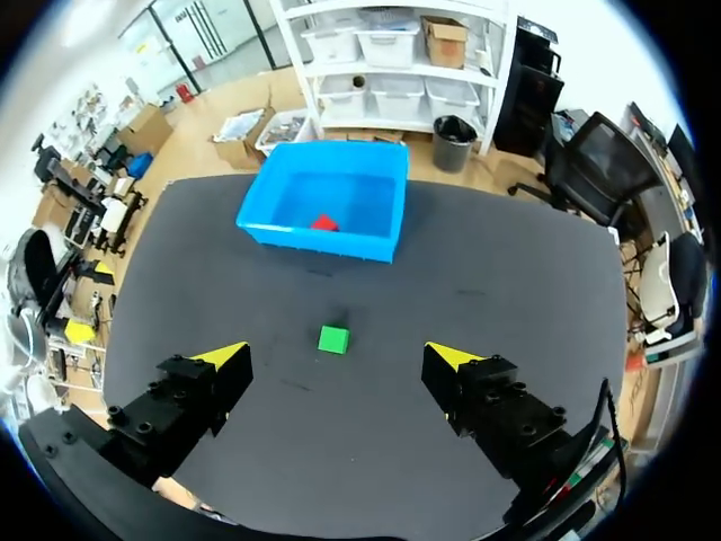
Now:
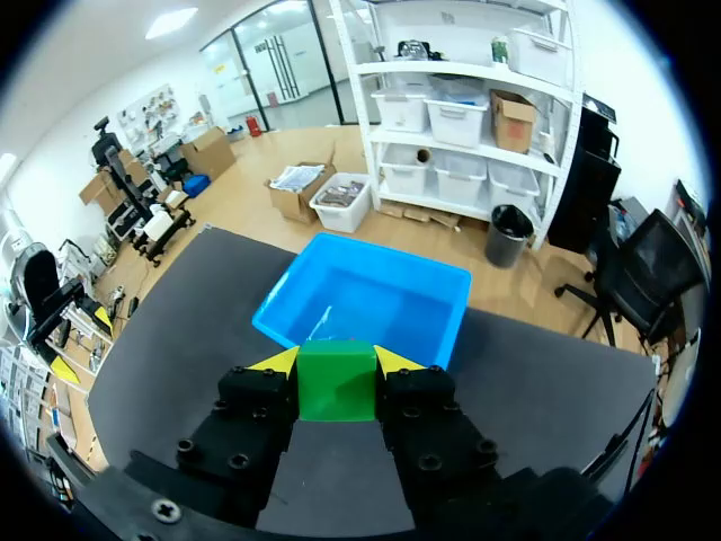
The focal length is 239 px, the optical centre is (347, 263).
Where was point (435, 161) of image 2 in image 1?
[371, 85]
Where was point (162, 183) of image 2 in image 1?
[107, 176]
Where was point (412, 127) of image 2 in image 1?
[345, 58]
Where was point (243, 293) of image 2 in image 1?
[218, 218]
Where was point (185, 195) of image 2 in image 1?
[131, 179]
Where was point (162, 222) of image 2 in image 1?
[117, 211]
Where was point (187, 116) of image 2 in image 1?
[116, 104]
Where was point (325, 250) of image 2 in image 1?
[283, 156]
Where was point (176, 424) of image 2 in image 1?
hidden
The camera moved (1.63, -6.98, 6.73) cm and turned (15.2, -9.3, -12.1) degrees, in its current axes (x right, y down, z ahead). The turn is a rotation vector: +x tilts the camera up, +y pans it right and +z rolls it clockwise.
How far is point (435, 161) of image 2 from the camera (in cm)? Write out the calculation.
Same point in image 1: (371, 85)
Lens distortion: too large to triangulate
Estimated depth: about 119.7 cm
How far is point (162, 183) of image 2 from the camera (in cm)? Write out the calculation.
Same point in image 1: (107, 176)
Lens distortion: too large to triangulate
Estimated depth: about 244.5 cm
